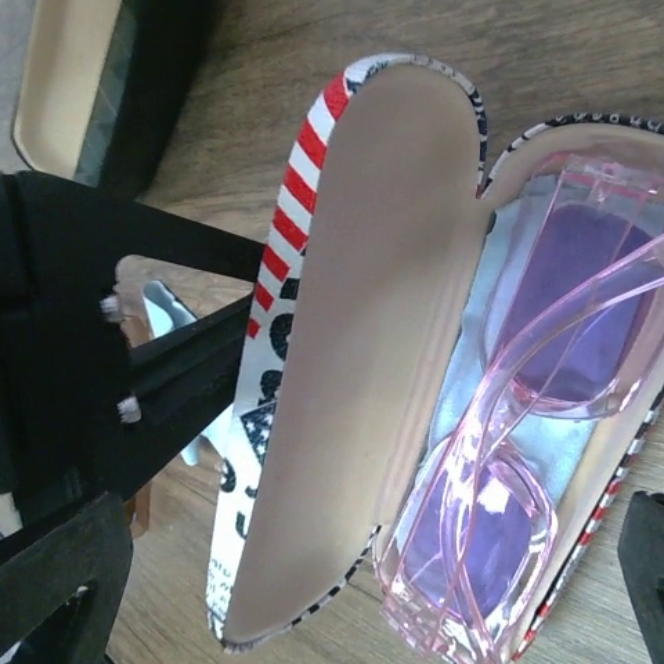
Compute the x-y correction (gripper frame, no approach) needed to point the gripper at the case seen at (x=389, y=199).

You'd move 0.3 centimeters to the right and 4.8 centimeters up.

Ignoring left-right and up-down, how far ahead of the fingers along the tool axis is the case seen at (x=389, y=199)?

4.7 centimeters along the approach axis.

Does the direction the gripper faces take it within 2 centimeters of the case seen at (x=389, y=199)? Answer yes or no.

no

